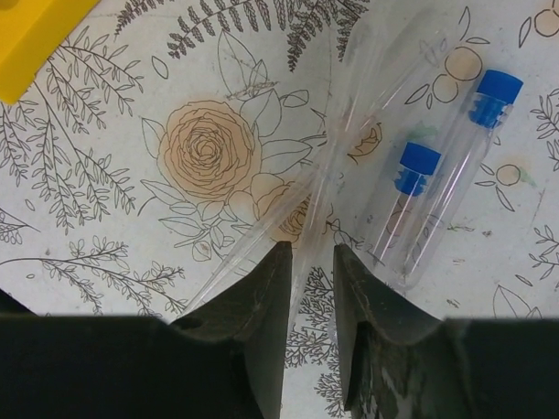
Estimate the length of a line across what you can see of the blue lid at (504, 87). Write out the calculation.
Physical size ≈ 1.2 cm
Opposite edges: (482, 78), (518, 93)
Apparent size = √((518 − 482)² + (93 − 78)²) = 39 px
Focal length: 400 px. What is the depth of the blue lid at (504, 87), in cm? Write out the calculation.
Distance = focal length × physical size ÷ apparent size = 400 × 1.2 ÷ 39 = 12.3 cm
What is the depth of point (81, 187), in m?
0.162
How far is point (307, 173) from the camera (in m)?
0.151
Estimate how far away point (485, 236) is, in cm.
15.0
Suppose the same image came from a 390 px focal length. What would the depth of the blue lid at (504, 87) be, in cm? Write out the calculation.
Distance = focal length × physical size ÷ apparent size = 390 × 1.2 ÷ 39 = 12.0 cm
